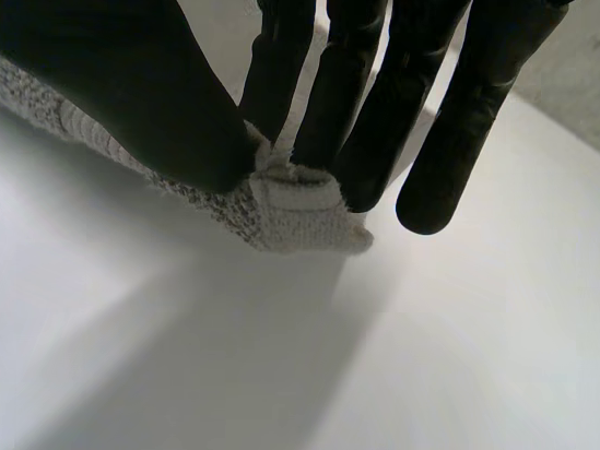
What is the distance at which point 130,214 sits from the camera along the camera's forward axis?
0.674ft

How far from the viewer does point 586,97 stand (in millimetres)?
604

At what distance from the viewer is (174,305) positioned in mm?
189

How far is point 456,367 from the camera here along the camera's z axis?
0.23 meters

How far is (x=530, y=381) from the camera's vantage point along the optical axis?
0.25 metres

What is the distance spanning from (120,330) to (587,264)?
367 millimetres

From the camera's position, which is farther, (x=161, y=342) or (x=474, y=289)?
(x=474, y=289)

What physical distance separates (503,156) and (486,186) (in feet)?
0.29

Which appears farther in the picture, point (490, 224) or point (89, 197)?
point (490, 224)

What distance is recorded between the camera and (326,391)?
0.20 meters

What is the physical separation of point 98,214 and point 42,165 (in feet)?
0.12

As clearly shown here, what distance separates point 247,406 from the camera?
0.18 meters

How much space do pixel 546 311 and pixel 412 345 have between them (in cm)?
12.9

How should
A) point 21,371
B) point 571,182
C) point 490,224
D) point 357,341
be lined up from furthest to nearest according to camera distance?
point 571,182
point 490,224
point 357,341
point 21,371

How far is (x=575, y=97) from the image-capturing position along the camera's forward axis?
2.005 feet

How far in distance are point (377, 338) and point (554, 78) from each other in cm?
57.5

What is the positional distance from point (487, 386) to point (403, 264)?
0.08m

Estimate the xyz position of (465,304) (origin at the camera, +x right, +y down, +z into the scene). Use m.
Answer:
(0.100, 0.048, 0.262)

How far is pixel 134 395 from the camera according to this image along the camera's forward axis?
165 mm

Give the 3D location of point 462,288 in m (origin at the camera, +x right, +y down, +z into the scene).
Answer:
(0.101, 0.040, 0.270)

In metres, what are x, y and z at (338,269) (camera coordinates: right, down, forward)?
(0.021, 0.024, 0.236)

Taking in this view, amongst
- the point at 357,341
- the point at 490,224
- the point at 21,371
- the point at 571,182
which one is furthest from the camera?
the point at 571,182

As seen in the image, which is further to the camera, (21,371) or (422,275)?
(422,275)
